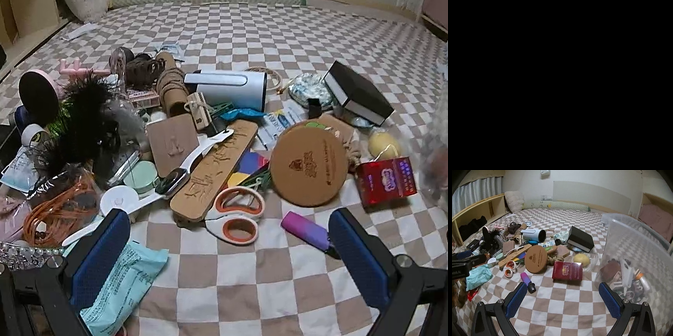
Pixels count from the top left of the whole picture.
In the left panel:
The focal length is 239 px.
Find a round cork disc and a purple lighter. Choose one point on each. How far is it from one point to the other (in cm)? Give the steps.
Round cork disc: pixel (307, 164), depth ≈ 27.1 cm
Purple lighter: pixel (307, 232), depth ≈ 23.5 cm
Offset across the image ≈ 7.3 cm
Depth offset = 27.1 - 23.5 = 3.6 cm
Total distance = √(offset across the image² + depth offset²) = √(7.3² + 3.6²) = 8.1 cm
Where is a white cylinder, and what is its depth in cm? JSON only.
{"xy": [227, 88], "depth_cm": 37.0}
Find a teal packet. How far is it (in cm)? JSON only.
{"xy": [120, 283], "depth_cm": 17.7}
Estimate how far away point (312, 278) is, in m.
0.204
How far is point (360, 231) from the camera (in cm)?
8.4
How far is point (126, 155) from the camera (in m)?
0.303
